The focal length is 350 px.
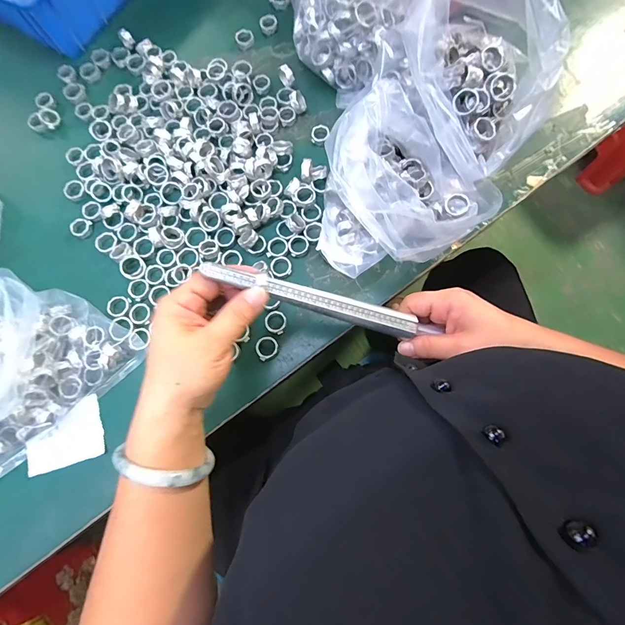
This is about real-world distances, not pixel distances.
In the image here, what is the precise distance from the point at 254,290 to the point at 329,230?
134 mm

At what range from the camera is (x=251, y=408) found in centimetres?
44.9

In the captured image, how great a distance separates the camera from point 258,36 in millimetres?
428

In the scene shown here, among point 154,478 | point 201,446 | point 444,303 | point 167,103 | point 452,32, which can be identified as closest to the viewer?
point 154,478

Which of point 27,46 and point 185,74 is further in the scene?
point 27,46

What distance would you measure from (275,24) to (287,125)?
13.8 centimetres

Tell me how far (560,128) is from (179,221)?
41.2 centimetres

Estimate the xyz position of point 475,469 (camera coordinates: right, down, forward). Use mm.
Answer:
(75, 72, 161)

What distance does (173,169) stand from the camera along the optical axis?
1.214 feet

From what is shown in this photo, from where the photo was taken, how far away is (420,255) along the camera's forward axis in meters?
0.307

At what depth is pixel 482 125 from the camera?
321mm

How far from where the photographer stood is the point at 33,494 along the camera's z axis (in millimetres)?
319

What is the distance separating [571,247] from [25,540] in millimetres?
1390

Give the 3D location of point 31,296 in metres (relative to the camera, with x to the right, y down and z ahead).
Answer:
(-0.248, -0.014, 0.310)

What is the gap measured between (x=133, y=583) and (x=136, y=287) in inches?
9.76

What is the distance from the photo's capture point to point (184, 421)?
0.240 metres

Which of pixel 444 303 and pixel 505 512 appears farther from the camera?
pixel 444 303

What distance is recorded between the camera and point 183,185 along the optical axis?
1.205 ft

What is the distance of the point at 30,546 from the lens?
31.3 centimetres

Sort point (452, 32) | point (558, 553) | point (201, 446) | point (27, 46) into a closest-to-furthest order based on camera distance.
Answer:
point (558, 553) < point (201, 446) < point (452, 32) < point (27, 46)

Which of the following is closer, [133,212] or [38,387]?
[38,387]

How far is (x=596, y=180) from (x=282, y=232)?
125.4cm

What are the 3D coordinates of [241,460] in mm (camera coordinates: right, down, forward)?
(-89, 185, 440)
